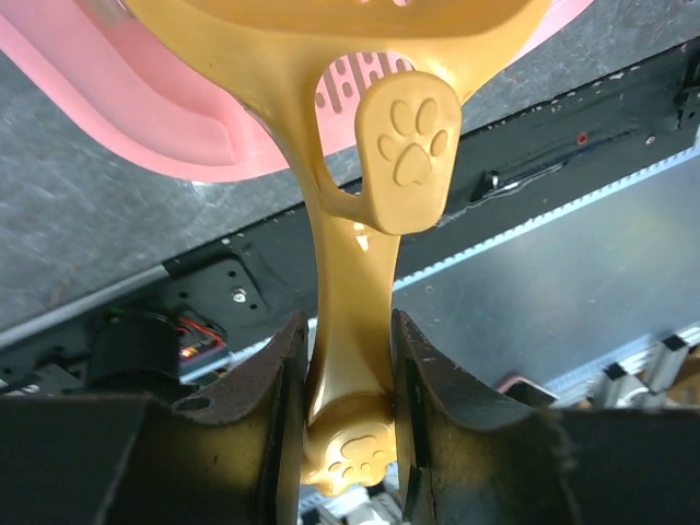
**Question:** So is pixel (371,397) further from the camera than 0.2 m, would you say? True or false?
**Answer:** False.

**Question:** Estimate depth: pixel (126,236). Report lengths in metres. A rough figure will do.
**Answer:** 0.29 m.

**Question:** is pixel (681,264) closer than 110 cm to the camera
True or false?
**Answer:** True.

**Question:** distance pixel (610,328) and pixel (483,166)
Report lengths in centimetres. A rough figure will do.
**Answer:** 41 cm.

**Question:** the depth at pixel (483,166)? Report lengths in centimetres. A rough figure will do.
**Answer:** 36 cm.

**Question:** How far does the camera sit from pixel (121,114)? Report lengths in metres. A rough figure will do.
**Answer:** 0.16 m.

